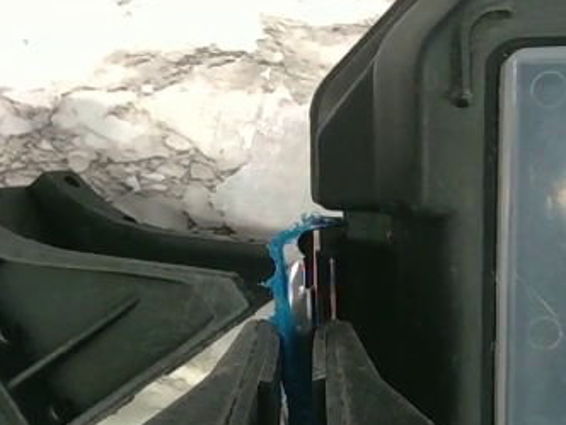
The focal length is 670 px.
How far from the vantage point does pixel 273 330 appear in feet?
0.44

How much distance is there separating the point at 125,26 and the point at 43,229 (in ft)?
0.37

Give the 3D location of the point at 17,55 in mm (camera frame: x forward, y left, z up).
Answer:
(347, 132, 78)

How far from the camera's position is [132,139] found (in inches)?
13.46

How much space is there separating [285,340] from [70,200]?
172mm

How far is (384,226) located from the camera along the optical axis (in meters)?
0.14

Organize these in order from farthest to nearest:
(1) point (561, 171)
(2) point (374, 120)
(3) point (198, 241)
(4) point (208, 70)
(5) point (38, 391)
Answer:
1. (4) point (208, 70)
2. (3) point (198, 241)
3. (5) point (38, 391)
4. (2) point (374, 120)
5. (1) point (561, 171)

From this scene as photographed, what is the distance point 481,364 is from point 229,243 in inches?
6.26

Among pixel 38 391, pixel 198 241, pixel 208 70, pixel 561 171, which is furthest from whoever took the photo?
pixel 208 70

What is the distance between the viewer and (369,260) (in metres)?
0.14

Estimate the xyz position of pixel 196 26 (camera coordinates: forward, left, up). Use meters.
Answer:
(0.332, 0.041, 0.089)

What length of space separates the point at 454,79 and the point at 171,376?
0.902ft

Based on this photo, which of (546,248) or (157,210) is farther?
(157,210)

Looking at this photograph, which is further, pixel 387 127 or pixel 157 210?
pixel 157 210

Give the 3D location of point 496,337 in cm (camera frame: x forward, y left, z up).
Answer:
(11.5, -3.8, -2.2)

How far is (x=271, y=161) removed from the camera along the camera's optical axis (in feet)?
1.09

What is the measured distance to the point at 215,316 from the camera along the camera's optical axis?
211 millimetres

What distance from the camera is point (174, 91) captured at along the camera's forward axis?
13.24 inches

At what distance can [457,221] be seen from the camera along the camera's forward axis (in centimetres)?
11.3

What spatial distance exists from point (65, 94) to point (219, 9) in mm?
88

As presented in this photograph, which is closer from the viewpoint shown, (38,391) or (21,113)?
(38,391)

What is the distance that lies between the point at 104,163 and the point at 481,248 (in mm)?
265

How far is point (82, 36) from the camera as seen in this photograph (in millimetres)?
341
